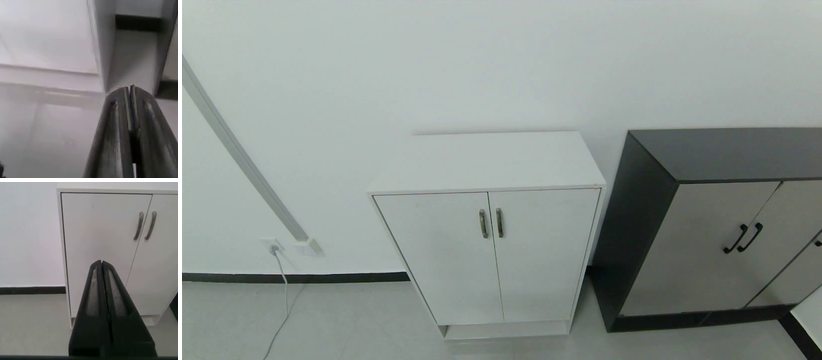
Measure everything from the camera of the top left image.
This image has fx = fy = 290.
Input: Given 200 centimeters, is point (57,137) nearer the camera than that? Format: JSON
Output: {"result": true}
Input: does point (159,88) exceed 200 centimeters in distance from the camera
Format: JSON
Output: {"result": false}
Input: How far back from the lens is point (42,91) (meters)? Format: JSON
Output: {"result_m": 0.998}
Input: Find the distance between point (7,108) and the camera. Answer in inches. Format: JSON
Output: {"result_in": 38.7}
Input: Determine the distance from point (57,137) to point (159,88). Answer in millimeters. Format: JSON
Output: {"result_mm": 376}
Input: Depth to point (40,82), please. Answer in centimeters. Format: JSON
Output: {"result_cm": 100.6}
